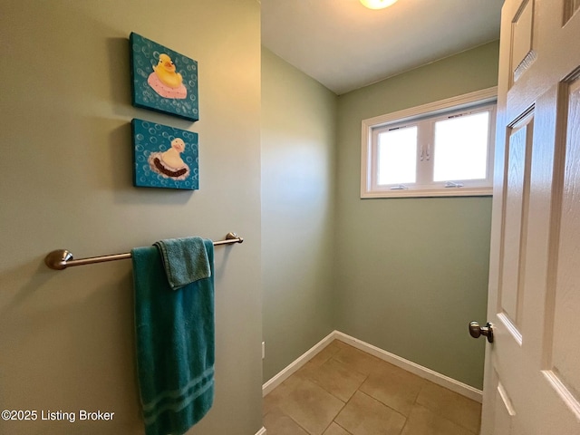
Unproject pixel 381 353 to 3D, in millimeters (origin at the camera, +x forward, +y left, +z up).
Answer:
(2020, -821, -1217)

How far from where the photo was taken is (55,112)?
2.10ft

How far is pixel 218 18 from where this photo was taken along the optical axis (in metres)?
1.00

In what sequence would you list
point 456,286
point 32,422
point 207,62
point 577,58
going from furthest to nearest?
point 456,286, point 207,62, point 32,422, point 577,58

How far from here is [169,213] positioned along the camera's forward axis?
883mm

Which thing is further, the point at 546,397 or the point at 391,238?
the point at 391,238

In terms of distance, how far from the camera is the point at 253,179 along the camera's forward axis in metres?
1.17

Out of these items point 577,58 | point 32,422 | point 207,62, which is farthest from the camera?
point 207,62

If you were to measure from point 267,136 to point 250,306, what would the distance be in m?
1.12

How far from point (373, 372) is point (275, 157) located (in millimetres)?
1903

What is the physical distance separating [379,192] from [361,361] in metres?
1.50

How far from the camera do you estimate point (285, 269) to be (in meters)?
1.79

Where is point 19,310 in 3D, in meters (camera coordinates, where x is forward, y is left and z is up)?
(0.61, 0.73, -0.25)

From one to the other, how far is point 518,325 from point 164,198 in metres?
1.19

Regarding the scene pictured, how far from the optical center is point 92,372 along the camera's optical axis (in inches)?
28.4

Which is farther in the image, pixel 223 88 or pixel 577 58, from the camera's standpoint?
pixel 223 88

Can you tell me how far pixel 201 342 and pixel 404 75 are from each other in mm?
2251

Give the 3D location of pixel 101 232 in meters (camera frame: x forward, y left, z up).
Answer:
(0.73, 0.61, -0.05)

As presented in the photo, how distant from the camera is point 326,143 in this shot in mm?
2107

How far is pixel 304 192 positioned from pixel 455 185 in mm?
1117

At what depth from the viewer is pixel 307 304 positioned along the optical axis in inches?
79.3

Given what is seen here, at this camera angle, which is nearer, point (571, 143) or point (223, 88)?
point (571, 143)

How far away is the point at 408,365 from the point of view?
1876mm
